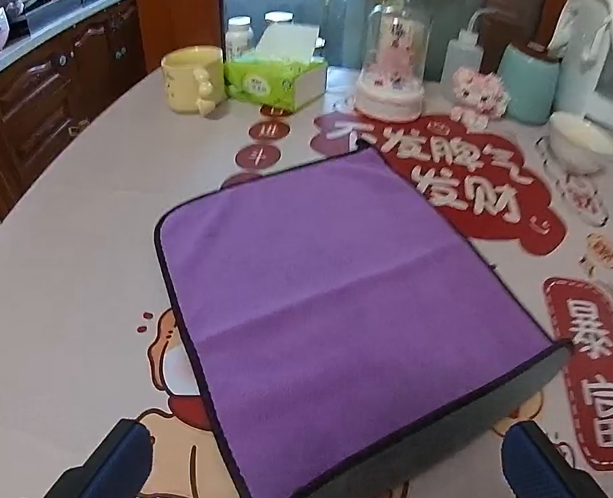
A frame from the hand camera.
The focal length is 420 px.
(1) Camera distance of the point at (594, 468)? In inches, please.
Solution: around 10 inches
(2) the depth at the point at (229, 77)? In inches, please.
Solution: around 24 inches
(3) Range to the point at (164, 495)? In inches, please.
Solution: around 9 inches
